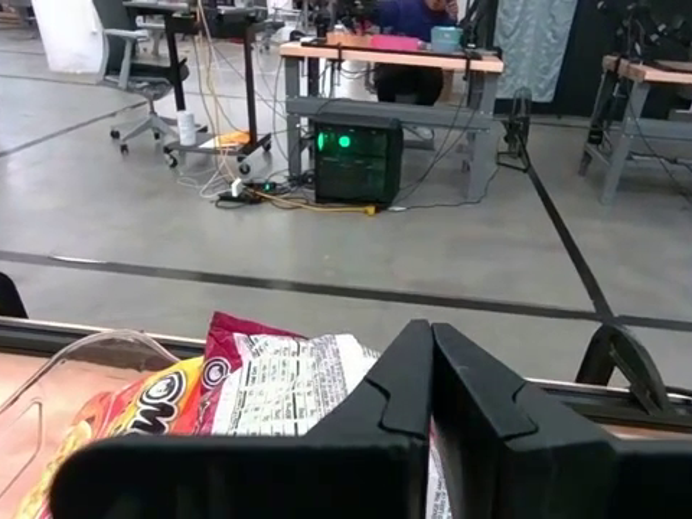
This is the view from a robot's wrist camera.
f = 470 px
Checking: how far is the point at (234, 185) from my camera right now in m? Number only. 2.95
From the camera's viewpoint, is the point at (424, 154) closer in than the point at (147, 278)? no
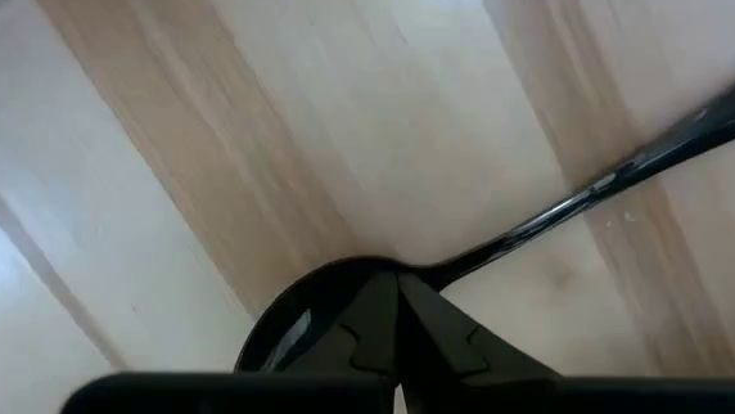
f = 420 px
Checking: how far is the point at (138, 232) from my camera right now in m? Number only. 0.11
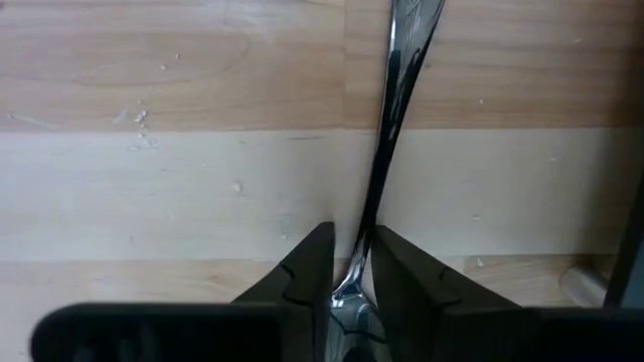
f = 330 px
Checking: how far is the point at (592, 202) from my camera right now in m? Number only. 0.11
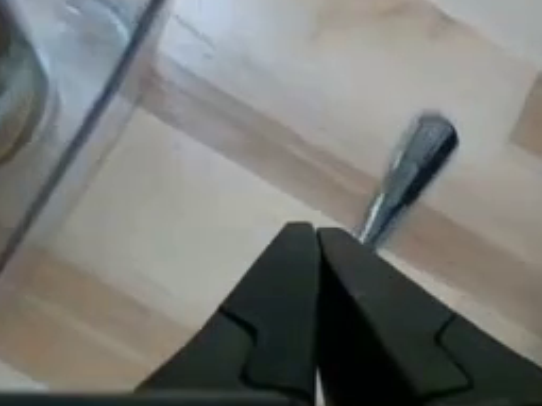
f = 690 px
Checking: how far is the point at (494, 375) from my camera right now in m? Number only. 0.06
